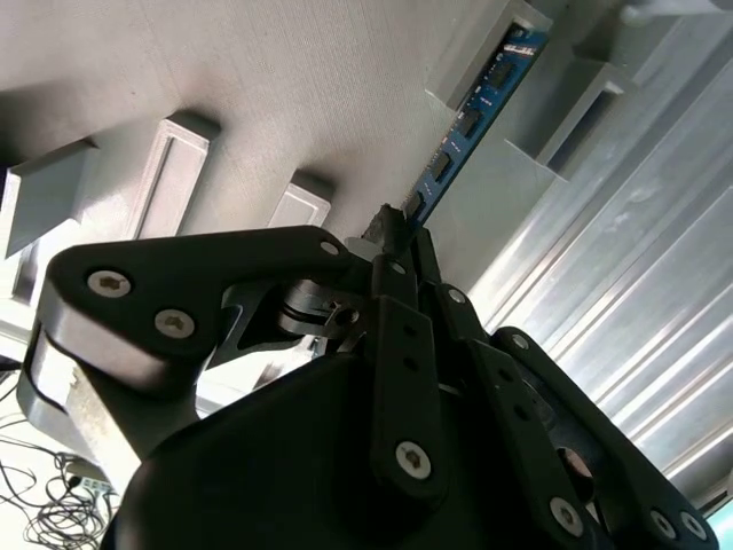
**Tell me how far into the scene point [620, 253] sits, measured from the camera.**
0.198 meters.

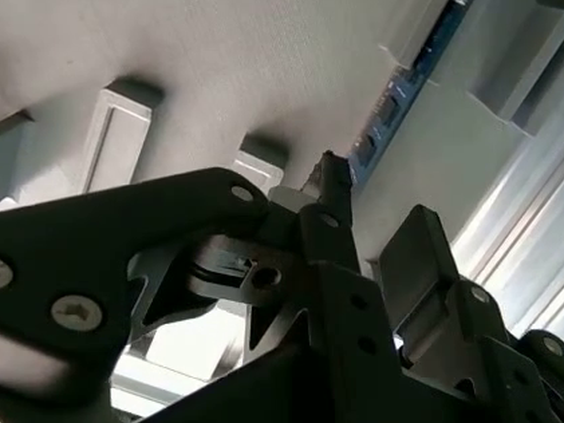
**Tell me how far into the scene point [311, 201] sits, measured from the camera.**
0.131 meters.

